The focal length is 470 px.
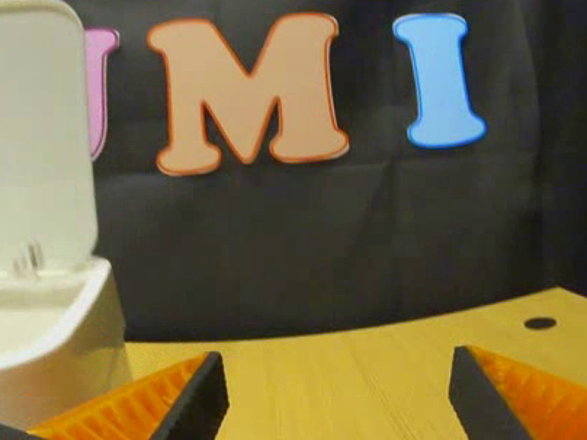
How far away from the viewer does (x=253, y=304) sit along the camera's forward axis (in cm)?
82.9

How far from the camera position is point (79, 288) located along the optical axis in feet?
0.907

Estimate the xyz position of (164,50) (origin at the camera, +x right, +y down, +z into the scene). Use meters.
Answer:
(-0.232, -0.326, 0.730)

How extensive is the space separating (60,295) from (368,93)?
2.184ft

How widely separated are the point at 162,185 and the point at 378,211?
0.386m

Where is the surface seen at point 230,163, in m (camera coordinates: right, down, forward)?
(-0.109, -0.108, 0.779)

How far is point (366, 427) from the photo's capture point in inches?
18.17

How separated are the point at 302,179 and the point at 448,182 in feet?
0.886

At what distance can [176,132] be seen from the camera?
757mm

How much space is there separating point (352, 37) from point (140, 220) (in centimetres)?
53.4

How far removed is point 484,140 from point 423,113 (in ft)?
0.443

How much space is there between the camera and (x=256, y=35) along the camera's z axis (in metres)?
0.742

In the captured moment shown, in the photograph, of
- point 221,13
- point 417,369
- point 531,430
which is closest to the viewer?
point 531,430

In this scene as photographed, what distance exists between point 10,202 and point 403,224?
26.77 inches

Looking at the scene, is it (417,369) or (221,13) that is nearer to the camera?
(417,369)

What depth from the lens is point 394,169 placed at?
80.9 centimetres

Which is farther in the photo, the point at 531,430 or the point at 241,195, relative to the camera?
the point at 241,195

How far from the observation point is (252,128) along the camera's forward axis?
77.1 cm

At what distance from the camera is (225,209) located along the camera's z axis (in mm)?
792

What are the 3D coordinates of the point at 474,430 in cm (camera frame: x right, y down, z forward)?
(5.1, 7.5, 11.8)

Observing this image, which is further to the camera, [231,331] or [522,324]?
[231,331]

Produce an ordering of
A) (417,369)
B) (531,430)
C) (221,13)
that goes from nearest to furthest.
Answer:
(531,430)
(417,369)
(221,13)

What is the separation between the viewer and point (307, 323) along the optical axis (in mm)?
848
